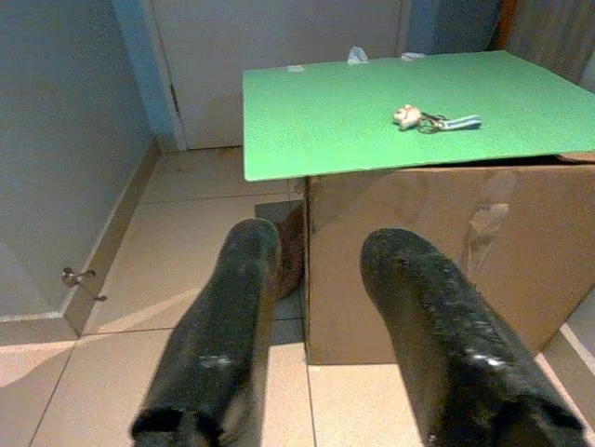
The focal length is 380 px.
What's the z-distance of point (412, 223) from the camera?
53.1 cm
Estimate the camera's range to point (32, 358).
86.6 cm
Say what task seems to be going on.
The gripper seems to be approaching the small keychain-like item on the green surface, perhaps to pick it up.
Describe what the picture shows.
Two dark gripper fingers reach toward a cardboard box topped with a green board holding a small keychain-like item, in a room with a tiled floor and a pale door.
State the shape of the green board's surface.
It is a flat rectangle.
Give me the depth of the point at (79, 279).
92.4 cm
